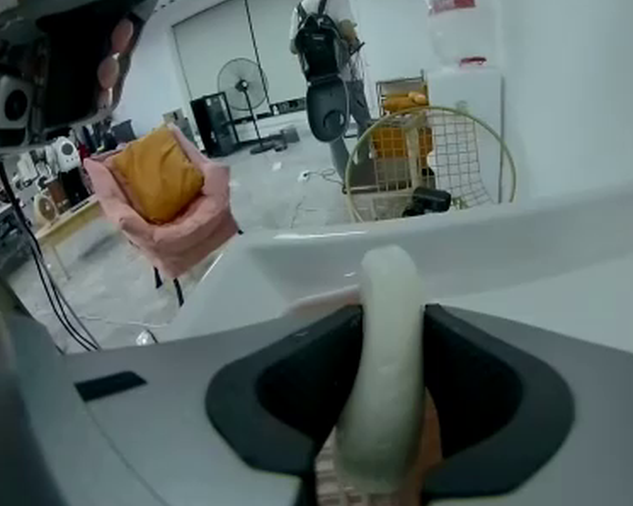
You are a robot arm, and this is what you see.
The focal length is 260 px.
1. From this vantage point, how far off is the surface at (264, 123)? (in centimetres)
415.0cm
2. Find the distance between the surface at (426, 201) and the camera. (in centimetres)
76.9cm
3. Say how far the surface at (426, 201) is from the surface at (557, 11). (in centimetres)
66.7cm
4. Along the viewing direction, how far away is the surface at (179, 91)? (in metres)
4.546m
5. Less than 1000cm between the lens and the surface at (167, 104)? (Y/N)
Y
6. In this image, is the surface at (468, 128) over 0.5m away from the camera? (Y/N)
Y
